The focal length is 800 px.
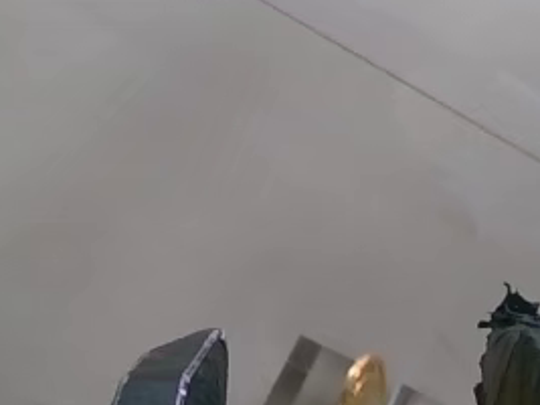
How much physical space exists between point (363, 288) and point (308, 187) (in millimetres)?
29

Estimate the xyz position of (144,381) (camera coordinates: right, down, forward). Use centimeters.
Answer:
(-1.3, 1.8, 7.8)

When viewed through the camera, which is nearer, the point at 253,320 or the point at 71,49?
the point at 253,320

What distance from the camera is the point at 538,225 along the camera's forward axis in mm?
189

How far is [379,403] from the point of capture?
149mm

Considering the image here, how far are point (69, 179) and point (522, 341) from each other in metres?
0.113

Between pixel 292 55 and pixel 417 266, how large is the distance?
69mm

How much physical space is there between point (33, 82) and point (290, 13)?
72 millimetres

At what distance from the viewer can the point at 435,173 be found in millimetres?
194

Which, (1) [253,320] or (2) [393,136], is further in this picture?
(2) [393,136]

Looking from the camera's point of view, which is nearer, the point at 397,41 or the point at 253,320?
the point at 253,320

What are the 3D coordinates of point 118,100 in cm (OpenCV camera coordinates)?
(-3.5, -2.3, 19.0)

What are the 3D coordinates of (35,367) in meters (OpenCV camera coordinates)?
(-0.043, 0.030, 0.145)

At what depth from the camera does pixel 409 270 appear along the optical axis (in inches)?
6.83

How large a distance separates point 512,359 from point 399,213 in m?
0.096

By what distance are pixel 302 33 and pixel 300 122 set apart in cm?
3.3

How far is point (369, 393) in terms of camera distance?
14.8 cm

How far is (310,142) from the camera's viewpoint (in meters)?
0.193

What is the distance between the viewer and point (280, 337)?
15.6 cm

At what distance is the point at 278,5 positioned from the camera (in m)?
0.223

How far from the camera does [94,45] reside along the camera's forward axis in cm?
20.1
